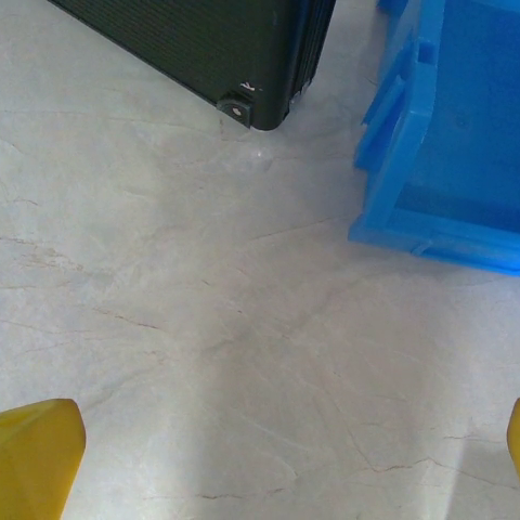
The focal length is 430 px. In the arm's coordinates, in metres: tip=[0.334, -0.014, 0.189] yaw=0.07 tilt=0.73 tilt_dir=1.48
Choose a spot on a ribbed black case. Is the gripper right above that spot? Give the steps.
Ribbed black case: pixel (246, 54)
Where the gripper would land: (253, 392)
Gap right in the picture ≈ -0.010 m
Gap up in the picture ≈ 0.161 m
Picture right, in the arm's axes = (cos(yaw), sin(yaw)) = (cos(0.07), sin(0.07)) = (0.998, 0.070)
Picture up, in the arm's axes = (-sin(yaw), cos(yaw)) = (-0.070, 0.998)
Move = gap right * picture right + gap up * picture up = -0.010 * (0.998, 0.070) + 0.161 * (-0.070, 0.998) = (-0.021, 0.160) m
New position = tip + move = (0.334, -0.014) + (-0.021, 0.160) = (0.313, 0.146) m
Distance to move = sqrt((-0.021)^2 + 0.160^2) = 0.161 m
Lined up (within 0.02 m)? 0.161 >= 0.02, so no
